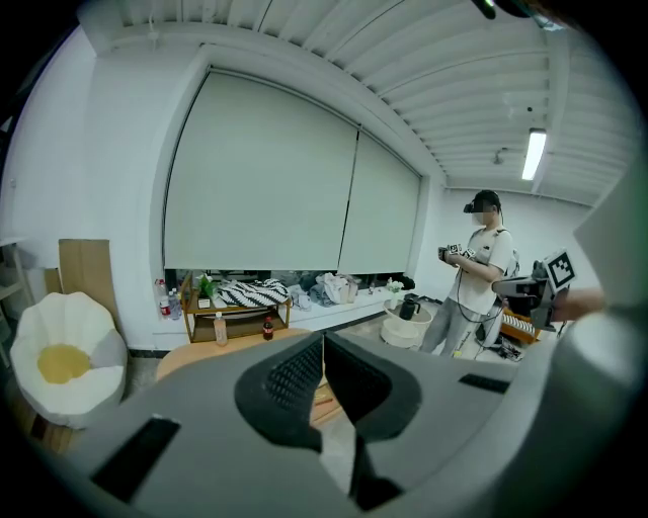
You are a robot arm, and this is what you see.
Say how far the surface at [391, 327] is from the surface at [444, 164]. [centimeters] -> 326.3
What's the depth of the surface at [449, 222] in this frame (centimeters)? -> 305.8
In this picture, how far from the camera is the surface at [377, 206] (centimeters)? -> 201.0
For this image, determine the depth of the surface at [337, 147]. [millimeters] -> 1470
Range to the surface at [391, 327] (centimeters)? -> 171.9
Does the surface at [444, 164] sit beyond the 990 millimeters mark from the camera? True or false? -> true
